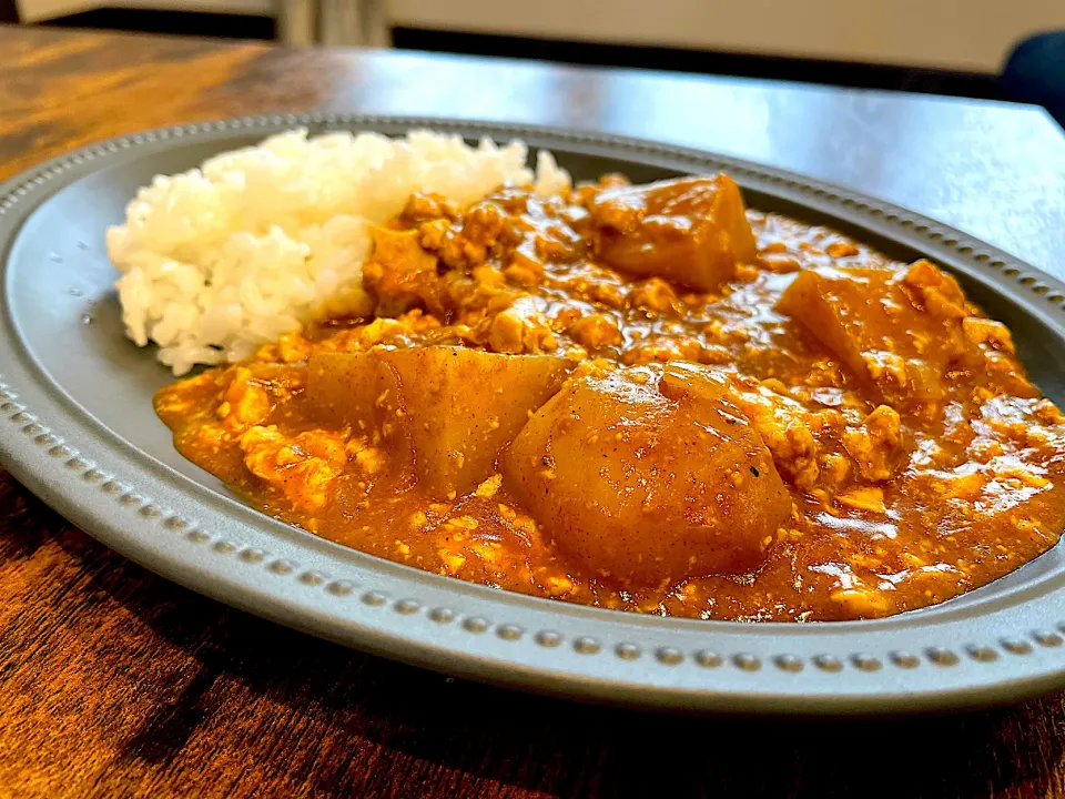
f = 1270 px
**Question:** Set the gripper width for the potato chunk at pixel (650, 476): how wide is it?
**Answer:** roughly 4.5cm

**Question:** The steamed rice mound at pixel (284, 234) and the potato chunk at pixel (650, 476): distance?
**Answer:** roughly 12.1cm

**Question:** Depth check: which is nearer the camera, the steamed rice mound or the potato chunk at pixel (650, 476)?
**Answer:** the potato chunk

